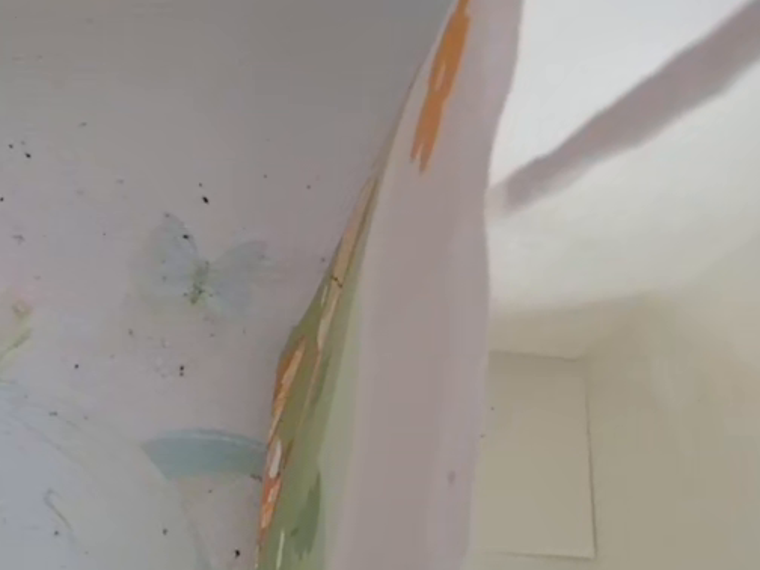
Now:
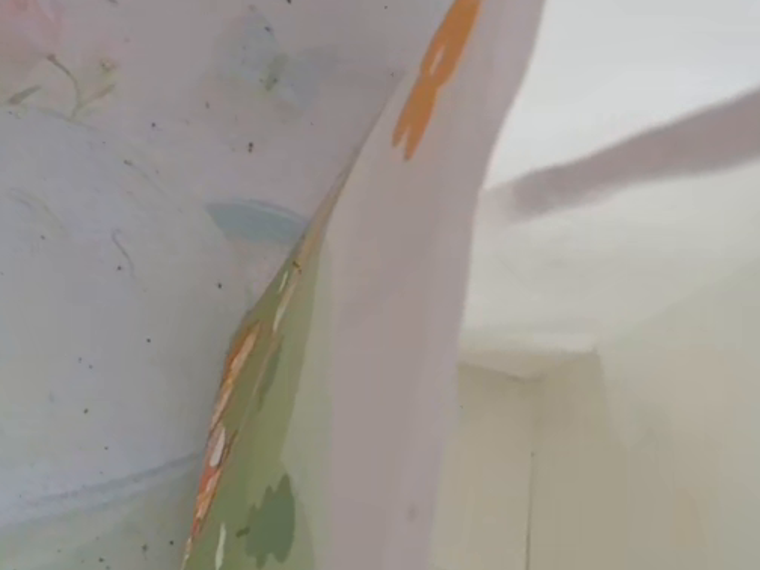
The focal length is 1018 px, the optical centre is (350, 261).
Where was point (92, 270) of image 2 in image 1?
[28, 541]
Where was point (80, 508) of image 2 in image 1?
out of view
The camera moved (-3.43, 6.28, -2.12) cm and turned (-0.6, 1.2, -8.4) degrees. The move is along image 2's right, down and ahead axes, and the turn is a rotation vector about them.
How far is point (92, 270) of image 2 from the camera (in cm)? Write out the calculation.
In image 1: (28, 541)
Lens distortion: small, but non-square pixels can throw off triangulation
Depth by eye ≈ 35.3 cm
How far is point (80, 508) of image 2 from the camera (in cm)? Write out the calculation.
In image 1: out of view, so can't triangulate
Depth by eye ≈ 32.9 cm
